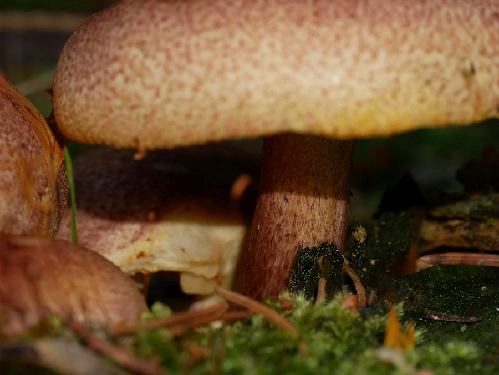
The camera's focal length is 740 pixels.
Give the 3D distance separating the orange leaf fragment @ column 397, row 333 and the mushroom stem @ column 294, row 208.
2.7 centimeters
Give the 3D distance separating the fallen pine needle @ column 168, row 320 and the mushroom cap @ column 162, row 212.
4.2 centimeters
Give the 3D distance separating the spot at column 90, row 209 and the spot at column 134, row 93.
3.9 centimeters
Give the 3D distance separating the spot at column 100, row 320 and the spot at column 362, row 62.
4.1 centimeters
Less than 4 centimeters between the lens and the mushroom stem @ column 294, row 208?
No
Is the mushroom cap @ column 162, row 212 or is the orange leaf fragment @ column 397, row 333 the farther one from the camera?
The mushroom cap
